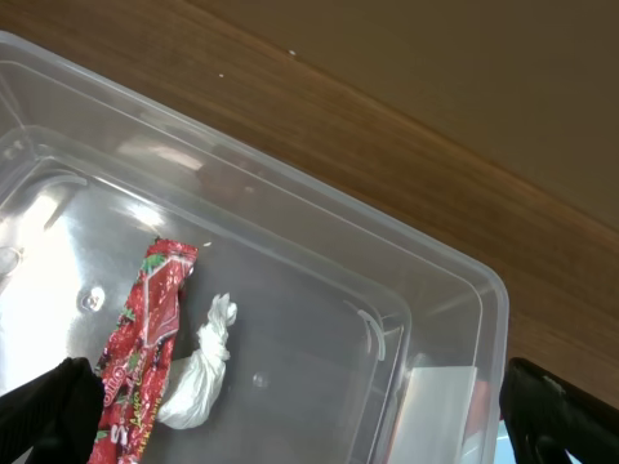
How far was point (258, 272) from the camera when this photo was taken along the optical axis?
0.303 metres

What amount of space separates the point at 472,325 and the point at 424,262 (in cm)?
4.4

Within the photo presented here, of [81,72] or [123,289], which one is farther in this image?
[123,289]

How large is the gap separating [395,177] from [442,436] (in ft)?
0.732

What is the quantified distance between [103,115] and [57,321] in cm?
13.0

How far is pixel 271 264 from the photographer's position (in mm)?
307

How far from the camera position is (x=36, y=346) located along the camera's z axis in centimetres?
24.7

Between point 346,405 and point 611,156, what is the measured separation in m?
0.305

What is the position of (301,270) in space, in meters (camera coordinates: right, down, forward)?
(-0.006, 0.028, 0.312)

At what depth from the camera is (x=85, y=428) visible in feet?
0.290

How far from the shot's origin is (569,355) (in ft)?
1.148

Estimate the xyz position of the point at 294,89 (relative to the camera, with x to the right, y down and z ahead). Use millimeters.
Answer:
(-14, -131, 386)

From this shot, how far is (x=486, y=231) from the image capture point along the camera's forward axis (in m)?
0.380

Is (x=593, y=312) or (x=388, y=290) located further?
(x=593, y=312)

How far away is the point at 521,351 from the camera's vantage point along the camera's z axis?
0.340 m

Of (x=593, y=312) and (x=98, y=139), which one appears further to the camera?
(x=593, y=312)

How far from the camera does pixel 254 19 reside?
14.80 inches

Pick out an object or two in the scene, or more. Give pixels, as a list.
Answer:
- clear tub (431,279)
